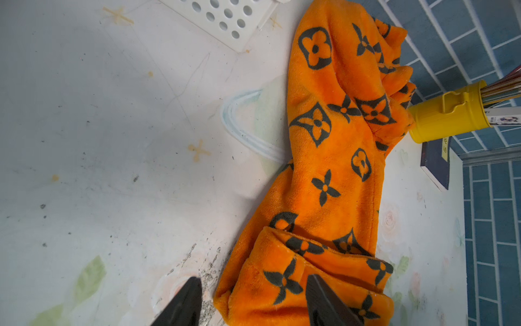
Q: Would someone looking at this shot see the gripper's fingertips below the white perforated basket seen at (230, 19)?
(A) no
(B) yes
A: B
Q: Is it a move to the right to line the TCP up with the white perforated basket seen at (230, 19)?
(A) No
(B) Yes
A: A
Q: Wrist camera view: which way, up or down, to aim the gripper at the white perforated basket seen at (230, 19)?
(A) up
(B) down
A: A
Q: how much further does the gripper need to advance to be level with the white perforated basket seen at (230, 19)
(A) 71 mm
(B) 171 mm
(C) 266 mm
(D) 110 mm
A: B
